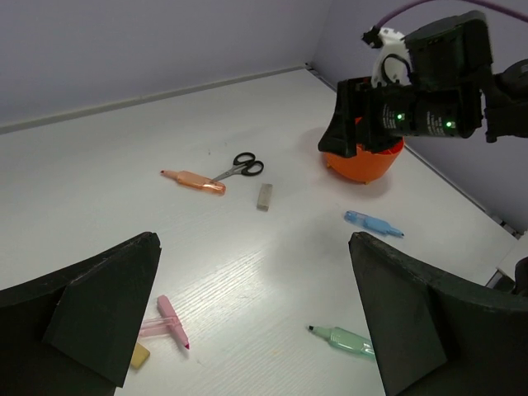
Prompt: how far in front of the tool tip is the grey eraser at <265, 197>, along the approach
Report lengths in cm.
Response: 29.1 cm

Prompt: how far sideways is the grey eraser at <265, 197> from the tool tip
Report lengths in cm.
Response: right 0.5 cm

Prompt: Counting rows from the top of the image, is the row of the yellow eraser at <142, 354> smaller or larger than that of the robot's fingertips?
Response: larger

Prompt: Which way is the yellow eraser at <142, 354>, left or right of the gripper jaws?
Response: left

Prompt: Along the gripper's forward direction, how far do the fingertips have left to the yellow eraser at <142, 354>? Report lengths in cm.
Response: 1.8 cm

